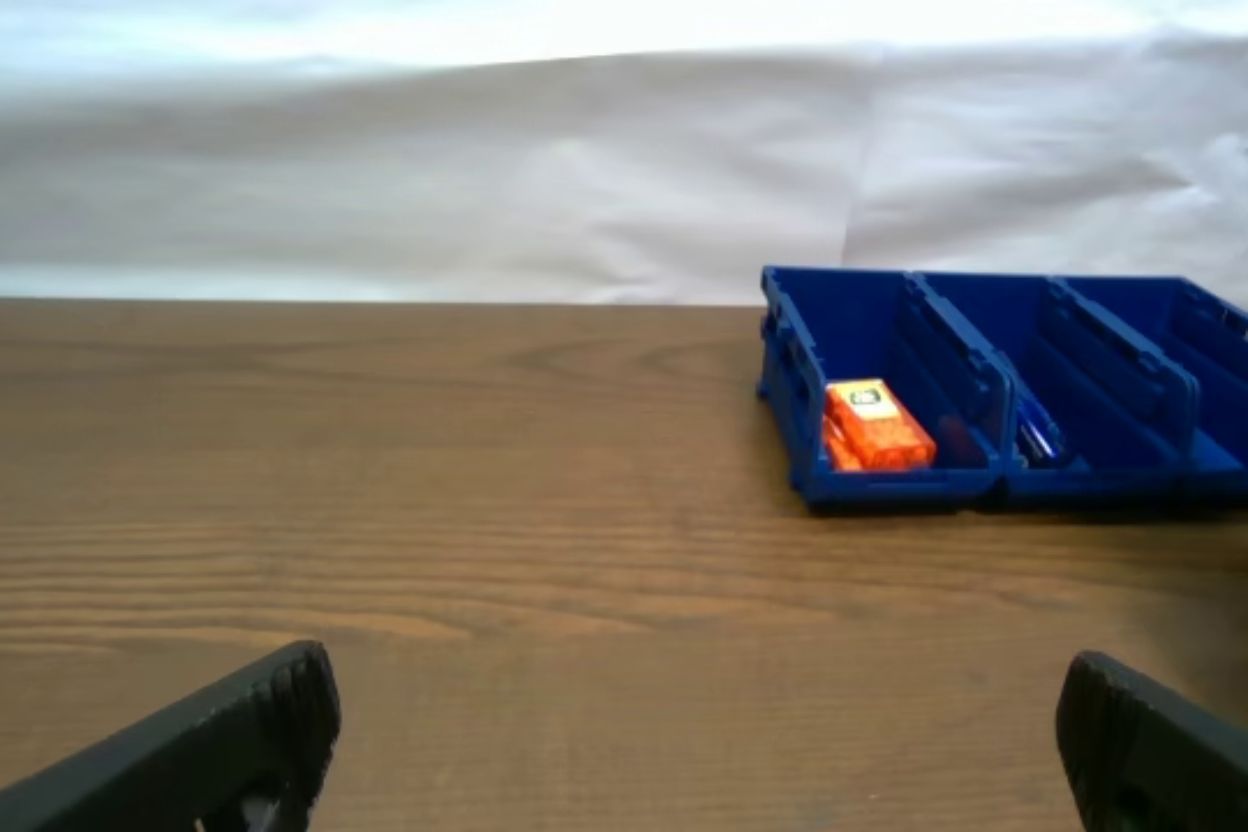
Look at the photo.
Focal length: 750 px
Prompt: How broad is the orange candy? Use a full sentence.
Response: Measured across, the orange candy comes to 51 millimeters.

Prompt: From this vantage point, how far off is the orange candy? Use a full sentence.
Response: The orange candy has a depth from the camera of 391 millimeters.

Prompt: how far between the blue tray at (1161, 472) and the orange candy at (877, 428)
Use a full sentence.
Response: distance from the blue tray to the orange candy is roughly 150 millimeters

